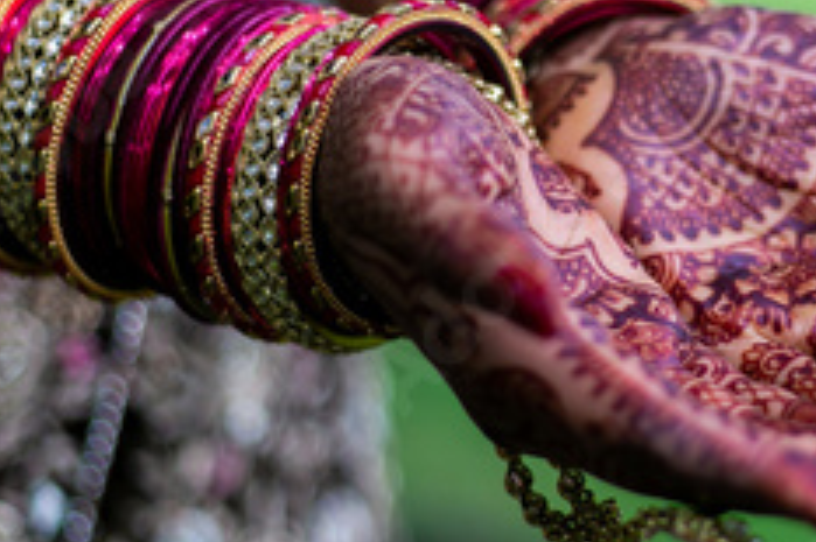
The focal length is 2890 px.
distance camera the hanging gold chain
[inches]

22.1

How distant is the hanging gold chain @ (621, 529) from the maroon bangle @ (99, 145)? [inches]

5.2

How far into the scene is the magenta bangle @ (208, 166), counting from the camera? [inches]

22.7

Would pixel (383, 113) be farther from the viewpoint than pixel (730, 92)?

No.

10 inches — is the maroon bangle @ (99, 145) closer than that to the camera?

No.

